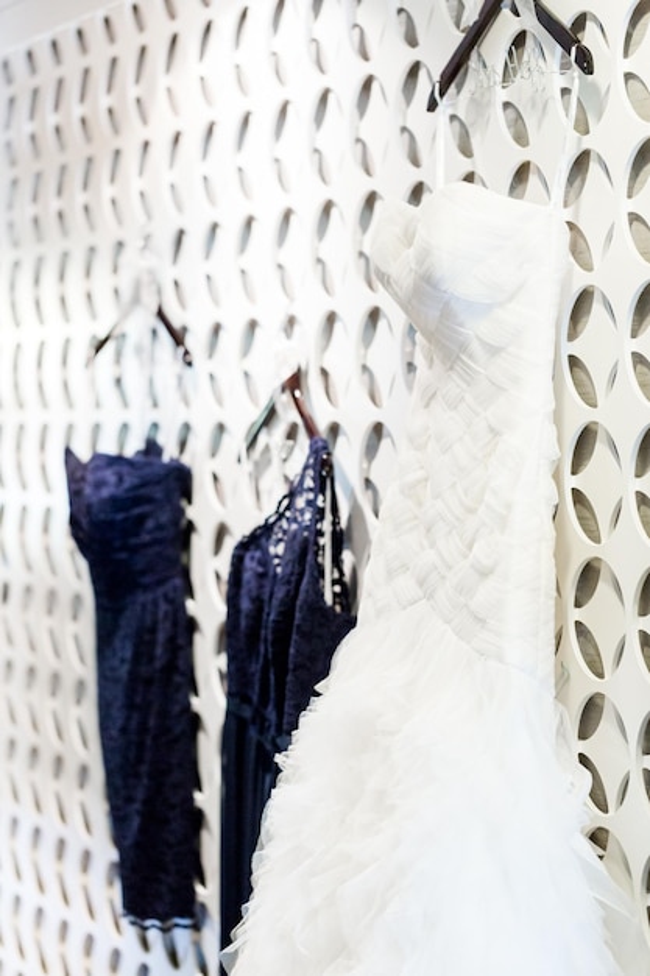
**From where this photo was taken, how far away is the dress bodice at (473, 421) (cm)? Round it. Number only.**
250

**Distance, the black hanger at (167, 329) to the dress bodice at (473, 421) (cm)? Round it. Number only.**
103

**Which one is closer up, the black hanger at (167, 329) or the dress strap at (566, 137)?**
dress strap

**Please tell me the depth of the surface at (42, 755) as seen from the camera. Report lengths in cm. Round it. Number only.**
383

